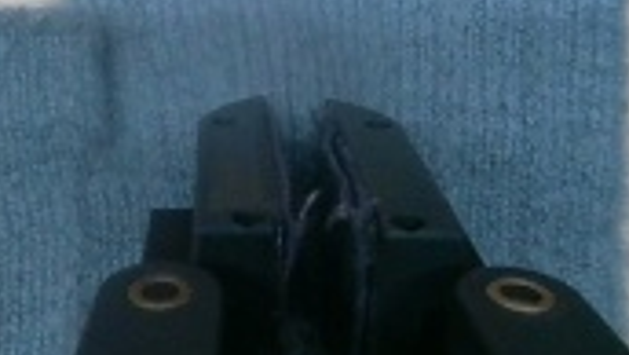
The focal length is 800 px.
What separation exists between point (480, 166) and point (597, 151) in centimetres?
1.6

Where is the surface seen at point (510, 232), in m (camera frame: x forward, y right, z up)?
(0.103, 0.024, -0.007)

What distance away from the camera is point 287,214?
3.19 inches

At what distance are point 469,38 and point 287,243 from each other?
46mm

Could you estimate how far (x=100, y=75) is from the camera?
104 millimetres

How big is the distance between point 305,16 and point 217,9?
0.041 feet

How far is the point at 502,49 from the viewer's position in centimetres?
11.0

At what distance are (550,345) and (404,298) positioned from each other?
15 millimetres

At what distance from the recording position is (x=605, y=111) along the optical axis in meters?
0.112

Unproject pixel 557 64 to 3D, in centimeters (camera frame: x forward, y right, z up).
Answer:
(11.0, 3.2, 1.5)

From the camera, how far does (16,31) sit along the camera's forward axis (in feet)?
0.357

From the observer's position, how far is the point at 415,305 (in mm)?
79

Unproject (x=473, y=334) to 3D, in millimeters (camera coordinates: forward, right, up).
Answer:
(70, 13, -13)

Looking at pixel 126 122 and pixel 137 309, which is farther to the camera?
pixel 126 122

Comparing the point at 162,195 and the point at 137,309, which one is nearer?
the point at 137,309

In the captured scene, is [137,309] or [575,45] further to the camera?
[575,45]

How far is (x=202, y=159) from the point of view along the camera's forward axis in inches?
3.41

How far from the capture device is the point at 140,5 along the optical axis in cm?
11.2

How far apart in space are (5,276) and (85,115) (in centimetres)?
2.3

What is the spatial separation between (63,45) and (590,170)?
7.2 cm

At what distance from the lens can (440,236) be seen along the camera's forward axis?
0.255 ft
